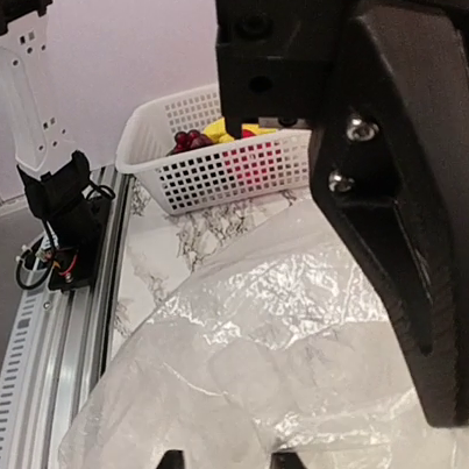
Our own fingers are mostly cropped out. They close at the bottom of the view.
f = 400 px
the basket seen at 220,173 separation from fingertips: 43 cm
